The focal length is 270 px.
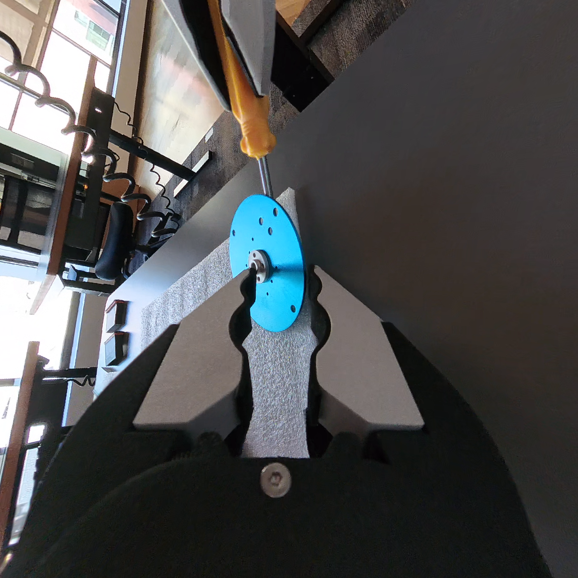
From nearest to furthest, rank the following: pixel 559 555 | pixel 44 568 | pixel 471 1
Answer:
pixel 44 568
pixel 559 555
pixel 471 1

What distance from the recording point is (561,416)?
0.079 m

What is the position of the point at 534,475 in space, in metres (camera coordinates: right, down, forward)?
(0.074, 0.056, 0.080)

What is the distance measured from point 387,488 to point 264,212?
130mm

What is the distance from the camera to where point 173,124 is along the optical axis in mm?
2714

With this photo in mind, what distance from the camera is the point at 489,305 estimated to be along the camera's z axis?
9.6cm

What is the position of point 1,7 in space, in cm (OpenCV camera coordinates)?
(-342.1, -334.4, 316.0)

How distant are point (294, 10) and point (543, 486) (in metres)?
2.093

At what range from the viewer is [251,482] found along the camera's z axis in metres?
0.049

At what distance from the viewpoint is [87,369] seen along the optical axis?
1.274m

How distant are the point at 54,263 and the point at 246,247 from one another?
1214 millimetres

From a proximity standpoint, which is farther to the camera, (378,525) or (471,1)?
(471,1)

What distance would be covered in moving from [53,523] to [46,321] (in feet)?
12.054

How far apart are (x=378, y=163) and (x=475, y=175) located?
0.046m

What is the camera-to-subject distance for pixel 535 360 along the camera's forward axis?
8.5 centimetres

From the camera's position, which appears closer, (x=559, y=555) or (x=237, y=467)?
(x=237, y=467)

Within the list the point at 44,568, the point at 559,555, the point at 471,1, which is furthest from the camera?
the point at 471,1

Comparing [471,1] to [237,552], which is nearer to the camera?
[237,552]

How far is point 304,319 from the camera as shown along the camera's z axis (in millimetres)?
152

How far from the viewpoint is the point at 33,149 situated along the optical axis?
3067mm

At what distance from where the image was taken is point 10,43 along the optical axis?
1.307 feet

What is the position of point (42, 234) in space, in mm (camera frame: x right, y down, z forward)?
(-1678, -374, 1786)

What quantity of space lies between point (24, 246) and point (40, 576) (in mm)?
2413
